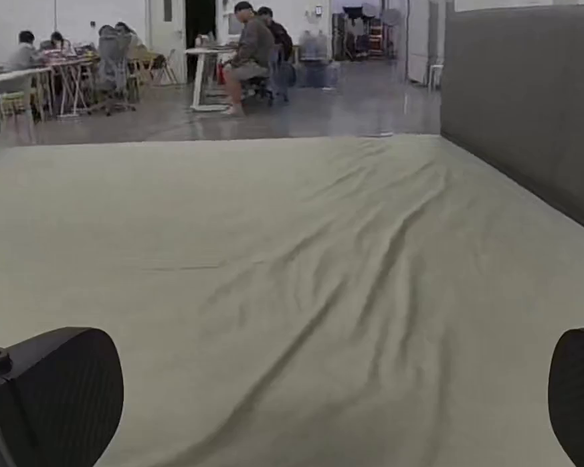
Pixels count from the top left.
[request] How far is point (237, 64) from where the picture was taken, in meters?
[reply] 3.86 m
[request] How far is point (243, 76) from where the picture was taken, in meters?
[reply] 3.84 m
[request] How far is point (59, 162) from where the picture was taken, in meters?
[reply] 1.24 m
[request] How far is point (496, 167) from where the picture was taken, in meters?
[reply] 1.06 m
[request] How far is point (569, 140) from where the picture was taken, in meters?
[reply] 0.71 m
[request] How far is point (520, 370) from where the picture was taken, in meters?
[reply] 0.43 m
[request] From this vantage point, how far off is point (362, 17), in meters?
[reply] 6.82 m
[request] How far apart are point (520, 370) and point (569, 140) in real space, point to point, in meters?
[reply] 0.59 m
